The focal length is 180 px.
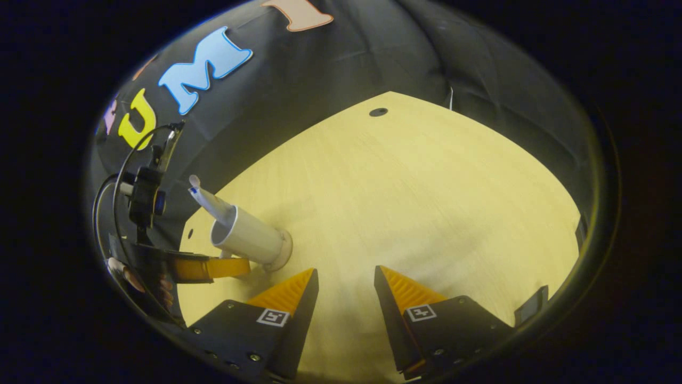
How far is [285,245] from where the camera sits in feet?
0.813

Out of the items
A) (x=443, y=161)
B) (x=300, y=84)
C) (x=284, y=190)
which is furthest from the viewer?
(x=300, y=84)

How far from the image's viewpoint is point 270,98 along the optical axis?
0.418m

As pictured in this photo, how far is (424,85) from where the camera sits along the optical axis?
1.531ft

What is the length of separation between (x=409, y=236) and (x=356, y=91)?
1.776ft

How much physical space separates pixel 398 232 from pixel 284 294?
0.149 metres

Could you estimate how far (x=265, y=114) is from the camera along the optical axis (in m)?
0.453

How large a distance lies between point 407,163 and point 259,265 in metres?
0.313

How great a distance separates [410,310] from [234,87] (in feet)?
2.114

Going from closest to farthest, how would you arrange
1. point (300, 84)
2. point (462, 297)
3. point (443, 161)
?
point (462, 297) → point (443, 161) → point (300, 84)

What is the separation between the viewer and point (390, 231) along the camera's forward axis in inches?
7.87

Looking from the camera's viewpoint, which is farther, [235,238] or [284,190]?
[284,190]

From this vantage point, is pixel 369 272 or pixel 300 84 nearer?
pixel 369 272

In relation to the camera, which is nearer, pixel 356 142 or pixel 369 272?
pixel 369 272

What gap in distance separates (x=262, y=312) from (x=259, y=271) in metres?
0.208

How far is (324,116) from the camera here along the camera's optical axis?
523mm

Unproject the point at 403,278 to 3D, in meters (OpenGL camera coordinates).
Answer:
(0.049, -0.073, -0.115)

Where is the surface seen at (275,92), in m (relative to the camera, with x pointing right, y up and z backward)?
(-0.206, 0.366, -0.406)

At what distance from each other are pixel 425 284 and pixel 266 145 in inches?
24.04

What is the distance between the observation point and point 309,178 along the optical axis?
33.9cm

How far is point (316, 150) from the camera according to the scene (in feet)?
1.331

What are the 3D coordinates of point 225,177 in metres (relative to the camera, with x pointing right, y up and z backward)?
(-0.467, 0.085, -0.567)

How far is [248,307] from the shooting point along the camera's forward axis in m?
0.067
